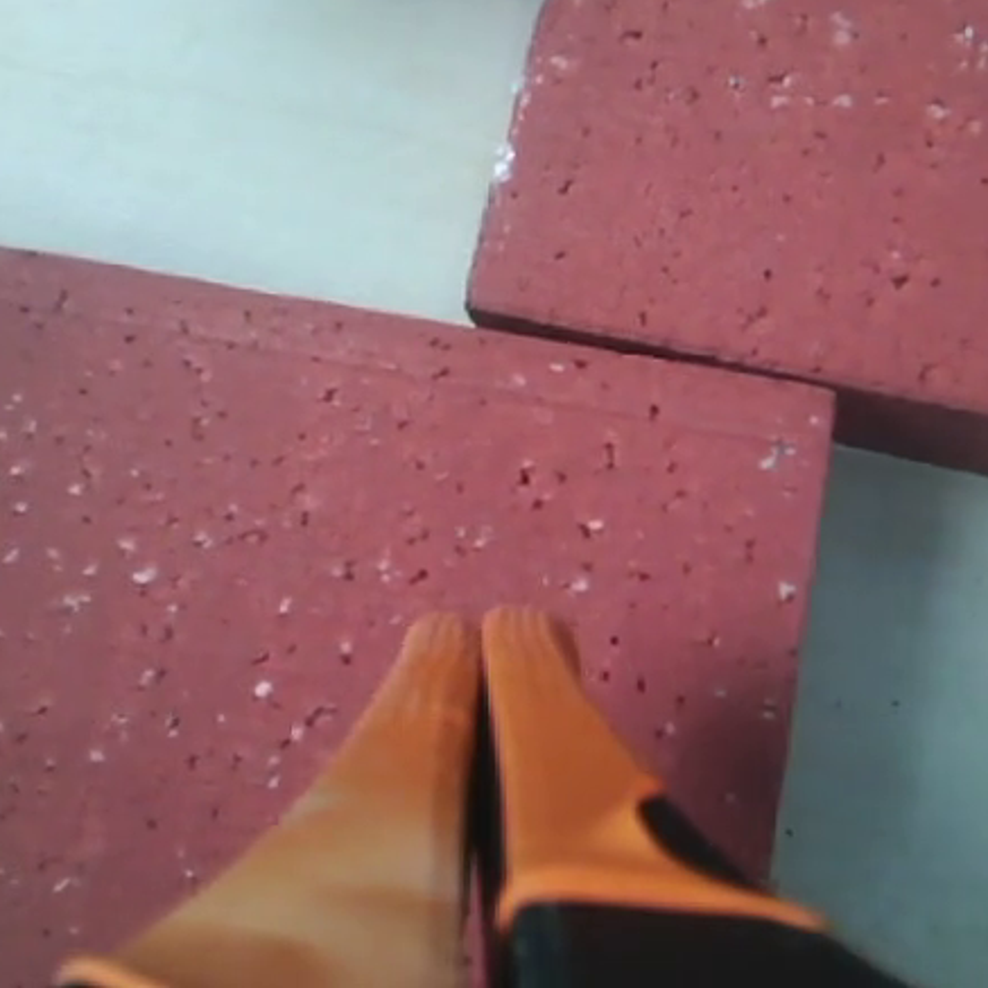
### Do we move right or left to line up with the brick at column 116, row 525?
Left.

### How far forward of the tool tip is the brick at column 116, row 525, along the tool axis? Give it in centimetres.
Roughly 4.5 cm.

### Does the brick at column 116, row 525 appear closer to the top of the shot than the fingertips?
Yes.

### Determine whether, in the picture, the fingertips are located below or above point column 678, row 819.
Above.

